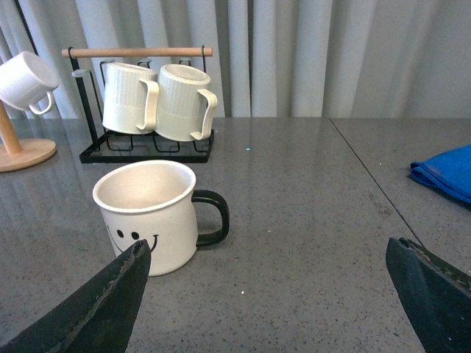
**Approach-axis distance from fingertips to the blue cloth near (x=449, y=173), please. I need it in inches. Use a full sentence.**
The fingertips would draw even with the blue cloth near (x=449, y=173) after a forward move of 10.8 inches.

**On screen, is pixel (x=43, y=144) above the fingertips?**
Yes.

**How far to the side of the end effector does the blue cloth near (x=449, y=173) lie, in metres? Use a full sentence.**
The lateral move that lines the hand up with the blue cloth near (x=449, y=173) is 0.284 metres to the right.

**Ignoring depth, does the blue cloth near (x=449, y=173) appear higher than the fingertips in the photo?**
Yes.

